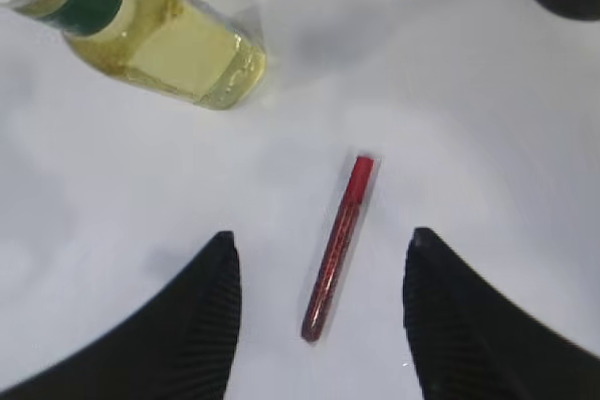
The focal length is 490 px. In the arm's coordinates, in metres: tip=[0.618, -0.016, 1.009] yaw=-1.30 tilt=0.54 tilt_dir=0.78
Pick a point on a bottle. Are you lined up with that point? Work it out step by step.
Bottle: pixel (142, 29)
Where the gripper would land: (403, 188)
Error right in the image ≈ -0.117 m
Error up in the image ≈ 0.086 m
Image right, in the arm's axes = (cos(yaw), sin(yaw)) = (cos(-1.30), sin(-1.30)) = (0.267, -0.964)
Image up, in the arm's axes = (-sin(yaw), cos(yaw)) = (0.964, 0.267)
Move = error right × image right + error up × image up = -0.117 × (0.267, -0.964) + 0.086 × (0.964, 0.267) = (0.052, 0.136) m
Goal = tip + move = (0.618, -0.016) + (0.052, 0.136) = (0.670, 0.120) m
Length of the move = √(0.052² + 0.136²) = 0.146 m
Lined up (within 0.02 m)? 0.146 ≥ 0.02, so no
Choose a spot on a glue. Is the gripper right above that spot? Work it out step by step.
Glue: pixel (339, 250)
Where the gripper would land: (403, 188)
Error right in the image ≈ -0.043 m
Error up in the image ≈ -0.041 m
Image right, in the arm's axes = (cos(yaw), sin(yaw)) = (cos(-1.30), sin(-1.30)) = (0.267, -0.964)
Image up, in the arm's axes = (-sin(yaw), cos(yaw)) = (0.964, 0.267)
Move = error right × image right + error up × image up = -0.043 × (0.267, -0.964) + (-0.041) × (0.964, 0.267) = (-0.051, 0.031) m
Goal = tip + move = (0.618, -0.016) + (-0.051, 0.031) = (0.567, 0.015) m
Length of the move = √((-0.051)² + 0.031²) = 0.060 m
Lined up (within 0.02 m)? 0.060 ≥ 0.02, so no
